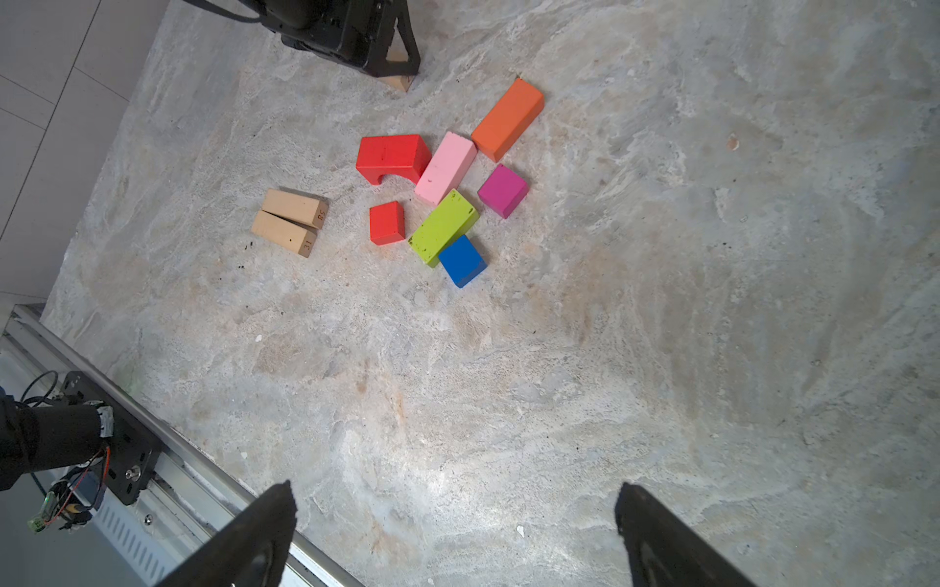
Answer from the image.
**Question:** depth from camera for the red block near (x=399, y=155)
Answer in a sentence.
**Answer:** Looking through the camera, the red block near (x=399, y=155) is about 0.296 m away.

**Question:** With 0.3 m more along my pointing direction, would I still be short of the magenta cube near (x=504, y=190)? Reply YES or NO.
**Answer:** NO.

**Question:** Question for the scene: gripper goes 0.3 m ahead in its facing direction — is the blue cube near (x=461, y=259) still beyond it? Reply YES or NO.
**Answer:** NO.

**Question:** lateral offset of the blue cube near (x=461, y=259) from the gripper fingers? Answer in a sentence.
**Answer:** Measured left/right from the fingertips, the blue cube near (x=461, y=259) sits 0.010 m to the right.

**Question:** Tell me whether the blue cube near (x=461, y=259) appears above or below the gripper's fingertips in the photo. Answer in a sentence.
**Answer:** The blue cube near (x=461, y=259) appears above the gripper's fingertips in the photo.

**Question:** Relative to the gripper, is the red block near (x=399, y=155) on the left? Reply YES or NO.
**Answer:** YES.

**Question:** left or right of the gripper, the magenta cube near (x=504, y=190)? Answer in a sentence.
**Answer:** With respect to the fingers, the magenta cube near (x=504, y=190) is located on the right.

